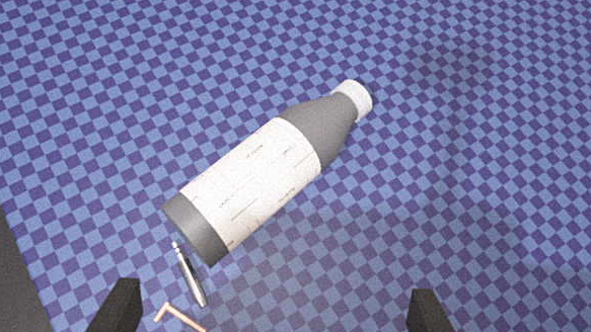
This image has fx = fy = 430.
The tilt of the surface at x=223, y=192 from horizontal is 1°.
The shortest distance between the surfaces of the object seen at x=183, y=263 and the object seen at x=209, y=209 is 0.4 centimeters.
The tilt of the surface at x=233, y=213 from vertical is 60°.
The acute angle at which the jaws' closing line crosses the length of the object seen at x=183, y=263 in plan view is 59°.
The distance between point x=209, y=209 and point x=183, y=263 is 5.2 centimeters.
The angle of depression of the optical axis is 67°.
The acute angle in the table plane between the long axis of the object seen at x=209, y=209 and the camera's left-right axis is 44°.
